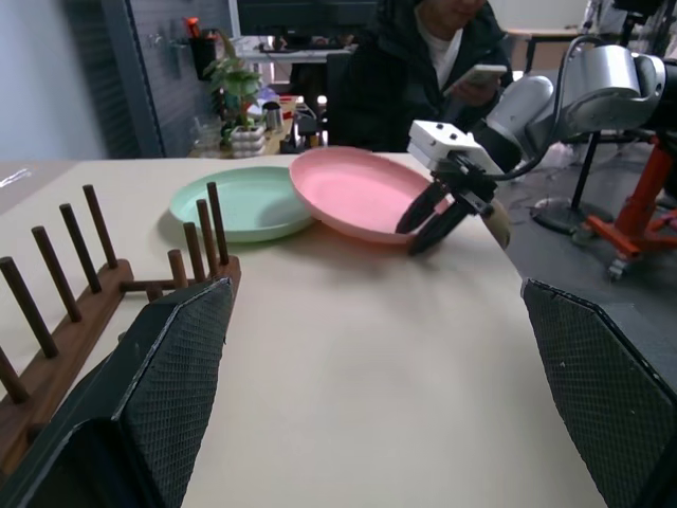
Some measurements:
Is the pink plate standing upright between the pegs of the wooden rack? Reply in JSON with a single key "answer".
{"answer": "no"}
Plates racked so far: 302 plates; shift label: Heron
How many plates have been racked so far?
302 plates
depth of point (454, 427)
About 9.7 inches
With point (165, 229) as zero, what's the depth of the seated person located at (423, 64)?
About 18.0 inches
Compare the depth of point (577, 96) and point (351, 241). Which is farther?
Point (351, 241)
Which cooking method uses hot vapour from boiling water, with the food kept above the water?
Steaming
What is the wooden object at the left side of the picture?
It is a dark brown rack with upright pegs.
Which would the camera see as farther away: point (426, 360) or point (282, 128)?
Point (282, 128)
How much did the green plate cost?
The photo can't tell us what the green plate cost.
